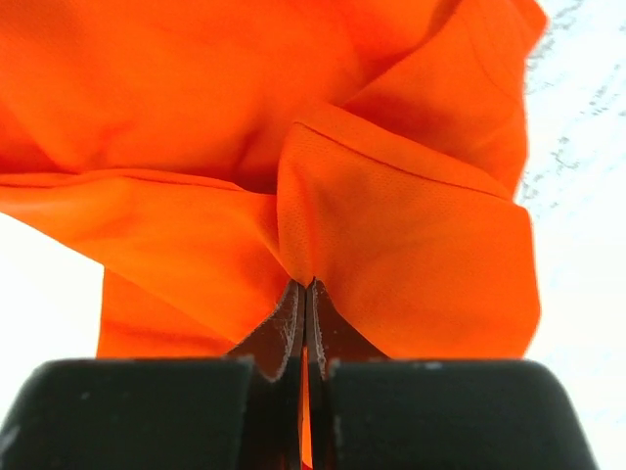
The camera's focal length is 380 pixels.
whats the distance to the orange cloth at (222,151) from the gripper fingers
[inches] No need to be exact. The gap is 3 inches.
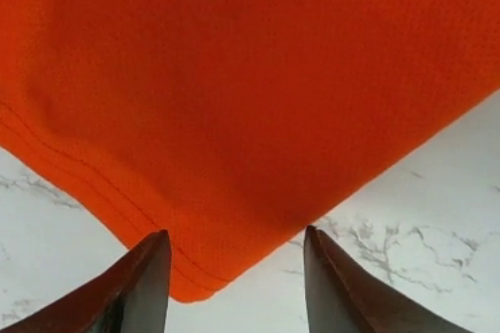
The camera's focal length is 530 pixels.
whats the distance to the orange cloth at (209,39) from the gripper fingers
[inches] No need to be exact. The gap is 2 inches.
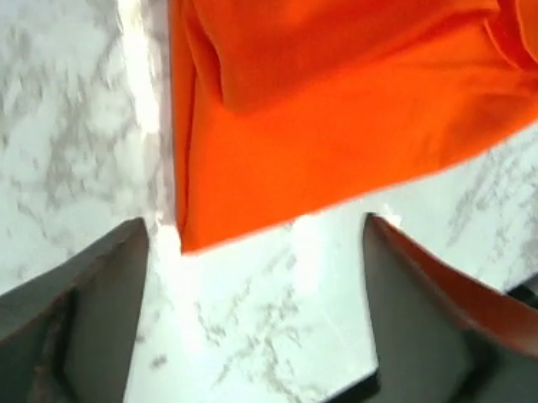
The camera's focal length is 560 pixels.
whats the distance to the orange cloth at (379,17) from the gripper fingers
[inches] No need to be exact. The gap is 4 inches.
